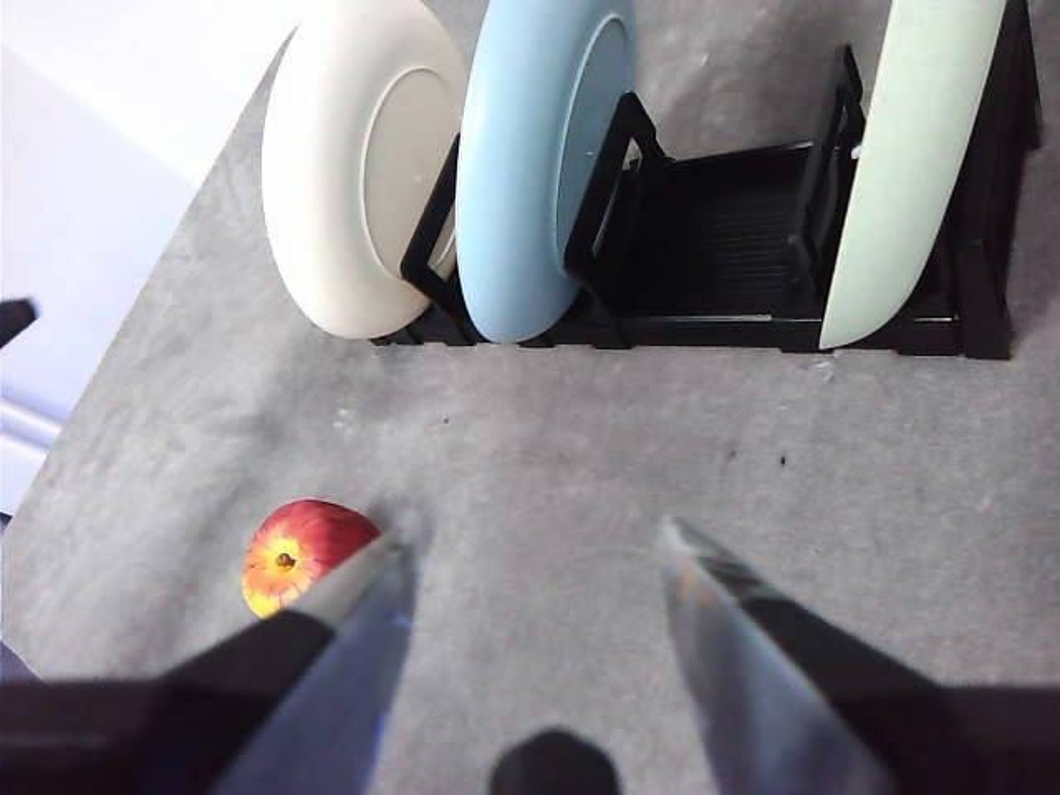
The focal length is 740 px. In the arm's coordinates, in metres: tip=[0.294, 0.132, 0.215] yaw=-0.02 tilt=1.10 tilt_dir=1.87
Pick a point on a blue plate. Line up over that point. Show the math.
Blue plate: at (554, 67)
Where the gripper would land: (822, 755)
Offset right in the picture ≈ -0.013 m
Offset up in the picture ≈ 0.211 m
Picture right, in the arm's axes = (cos(yaw), sin(yaw)) = (cos(-0.02), sin(-0.02)) = (1.000, -0.020)
Picture up, in the arm's axes = (-sin(yaw), cos(yaw)) = (0.020, 1.000)
Move = offset right * picture right + offset up * picture up = -0.013 * (1.000, -0.020) + 0.211 * (0.020, 1.000) = (-0.009, 0.211) m
Goal = tip + move = (0.294, 0.132) + (-0.009, 0.211) = (0.285, 0.343) m
Distance to move = sqrt((-0.009)^2 + 0.211^2) = 0.211 m
Lined up to begin with (within 0.02 m)? 0.211 >= 0.02, so no
